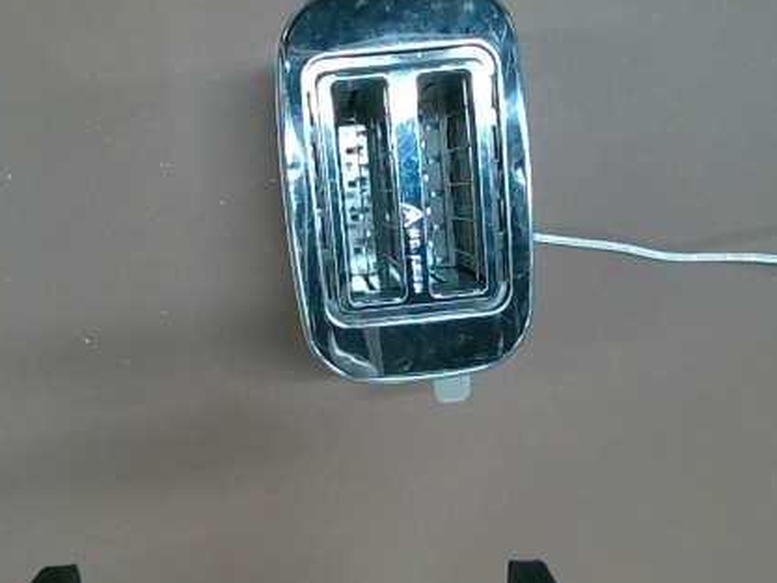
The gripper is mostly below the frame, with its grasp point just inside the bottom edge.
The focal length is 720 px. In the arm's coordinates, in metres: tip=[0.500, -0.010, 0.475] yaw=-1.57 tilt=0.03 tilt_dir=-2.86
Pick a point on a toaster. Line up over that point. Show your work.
Toaster: pixel (405, 209)
Spot straight below the gripper: (317, 337)
Error right in the picture ≈ 0.056 m
Error up in the picture ≈ 0.081 m
Picture right, in the arm's axes = (cos(yaw), sin(yaw)) = (cos(-1.57), sin(-1.57)) = (0.001, -1.000)
Picture up, in the arm's axes = (-sin(yaw), cos(yaw)) = (1.000, 0.001)
Move = error right × picture right + error up × picture up = 0.056 × (0.001, -1.000) + 0.081 × (1.000, 0.001) = (0.081, -0.056) m
New position = tip + move = (0.500, -0.010) + (0.081, -0.056) = (0.581, -0.066) m
Length of the move = √(0.081² + (-0.056)²) = 0.098 m
Already lined up (within 0.02 m)? 0.098 ≥ 0.02, so no
